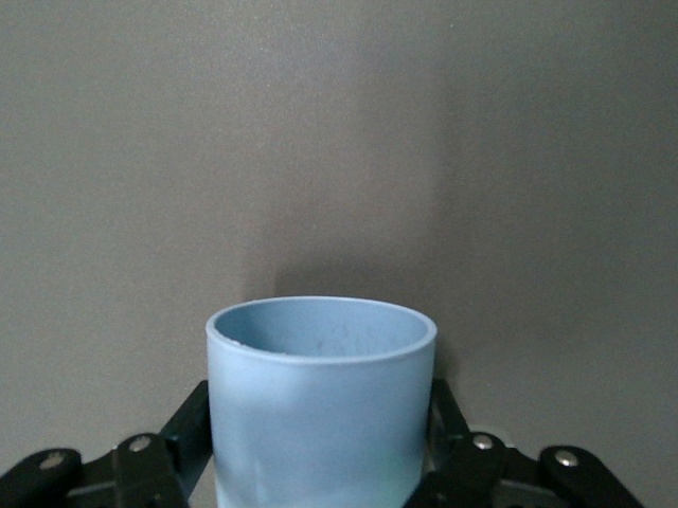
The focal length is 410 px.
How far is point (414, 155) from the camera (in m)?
0.176
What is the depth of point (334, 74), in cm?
17.8
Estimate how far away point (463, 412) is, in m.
0.175
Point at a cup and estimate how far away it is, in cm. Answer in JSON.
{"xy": [319, 380], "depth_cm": 10.5}
